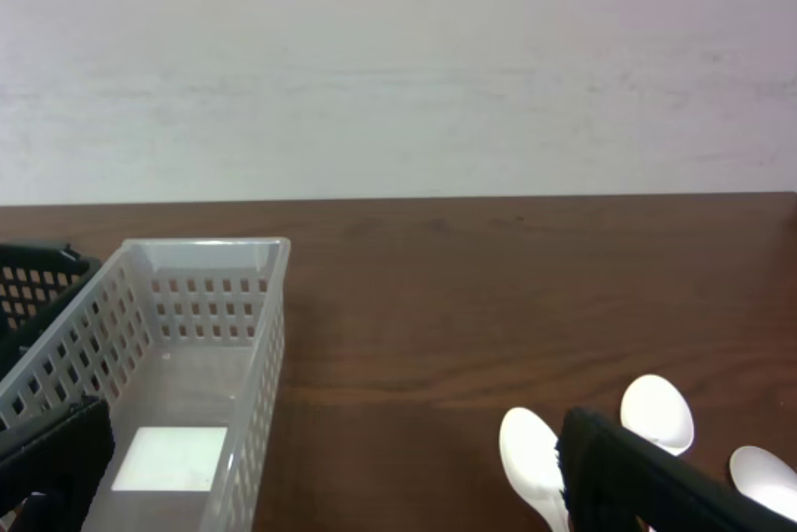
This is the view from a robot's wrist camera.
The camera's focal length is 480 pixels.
> Would the white spoon at 527,436 remain out ahead of the end effector after it moves 9.4 inches forward? Write 1 for yes and 0 for no.
0
> Let me know the depth of the black basket at 2,278. In inches, please.
14.0 inches
> Determine the left-right offset of the white spoon at 527,436 from the fingertips. In inches, please.
right by 4.6 inches
> Left or right of the claw is the black basket at 2,278?
left
